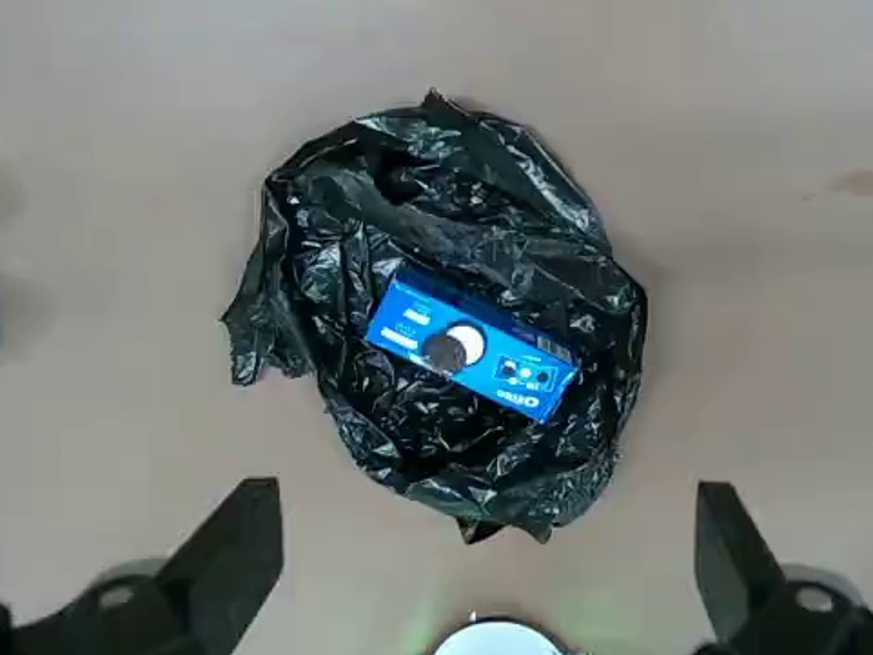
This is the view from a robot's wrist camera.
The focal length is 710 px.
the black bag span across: 0.370 metres.
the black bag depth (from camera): 0.530 metres.
